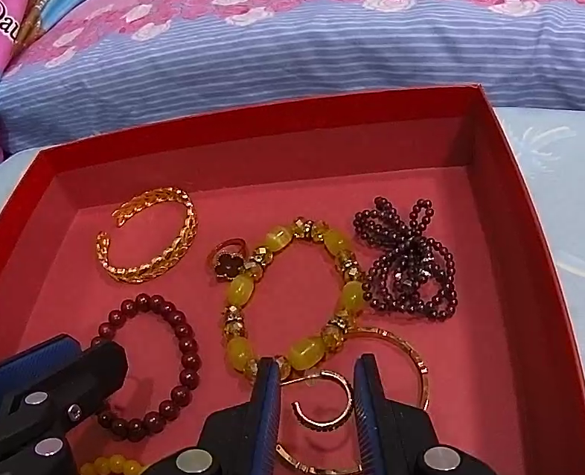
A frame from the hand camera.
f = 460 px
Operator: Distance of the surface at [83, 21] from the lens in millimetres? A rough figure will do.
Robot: 442 millimetres
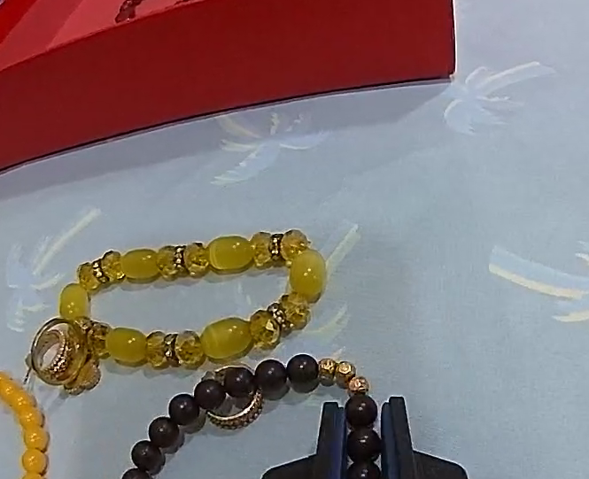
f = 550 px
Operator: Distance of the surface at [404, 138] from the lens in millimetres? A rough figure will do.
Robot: 181 millimetres
